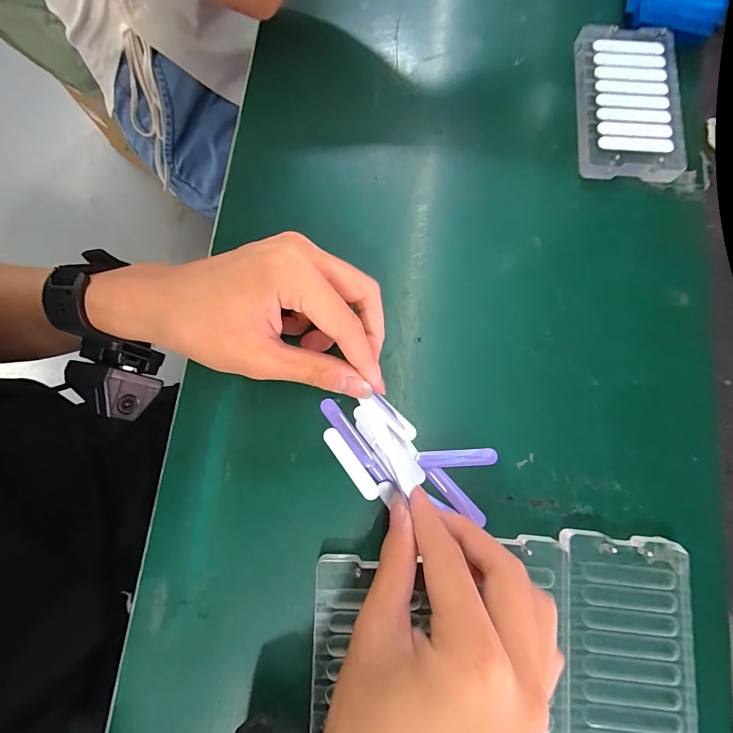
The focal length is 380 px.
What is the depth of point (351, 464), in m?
0.24
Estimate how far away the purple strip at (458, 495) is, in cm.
23.1
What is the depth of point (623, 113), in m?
0.27
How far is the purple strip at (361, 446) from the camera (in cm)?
23.9
